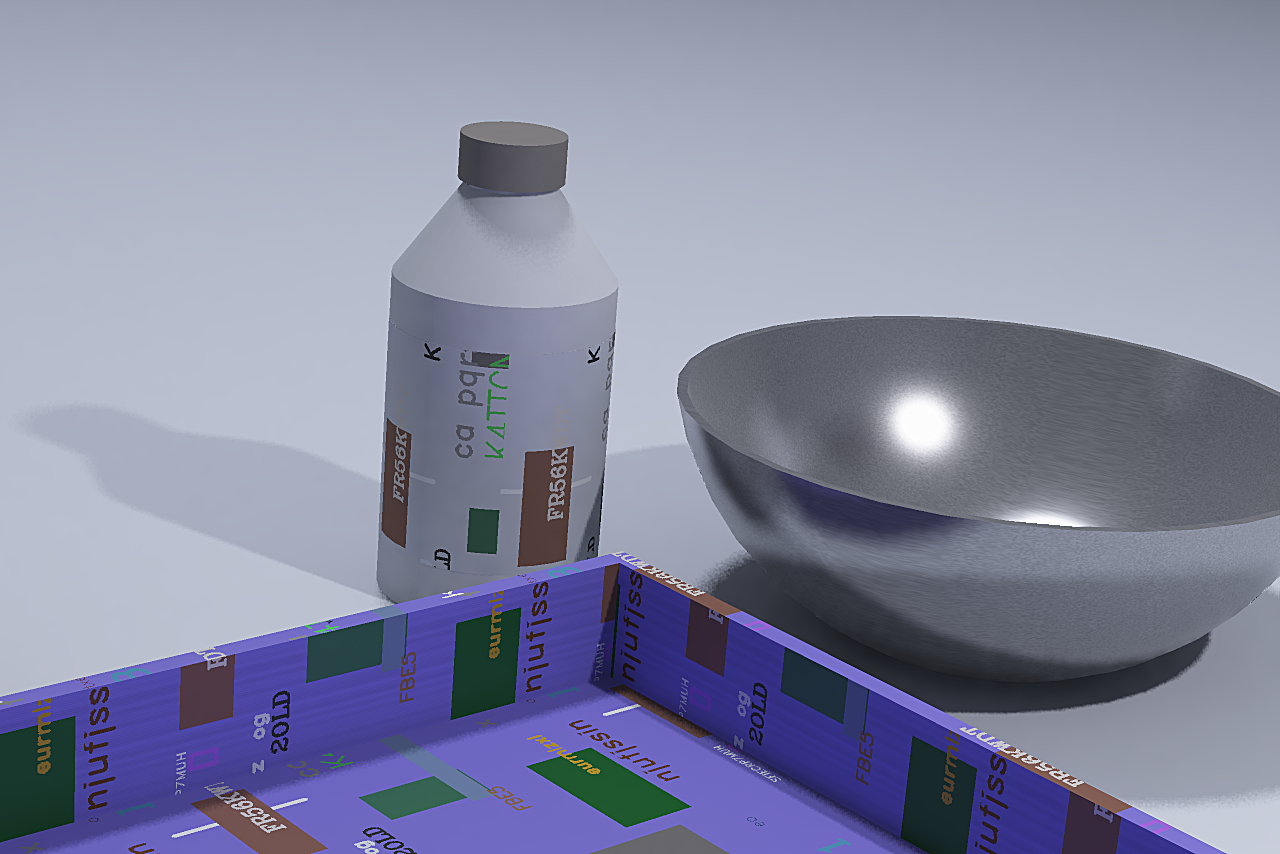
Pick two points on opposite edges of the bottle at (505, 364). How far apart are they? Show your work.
Real size ~ 6.2 cm
Opposite edges: (387, 358), (611, 371)
Size in pixels = sqrt((611 - 387)**2 + (371 - 358)**2) = 224 px
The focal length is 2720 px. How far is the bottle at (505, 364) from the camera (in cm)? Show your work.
Depth = focal length * real size / size in pixels = 2720 * 6.2 / 224 = 75.3 cm
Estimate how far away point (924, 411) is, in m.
0.856
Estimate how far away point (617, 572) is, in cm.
71.8
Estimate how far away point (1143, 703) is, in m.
0.746
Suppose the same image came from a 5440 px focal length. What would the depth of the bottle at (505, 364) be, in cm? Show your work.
Depth = focal length * real size / size in pixels = 5440 * 6.2 / 224 = 150.6 cm
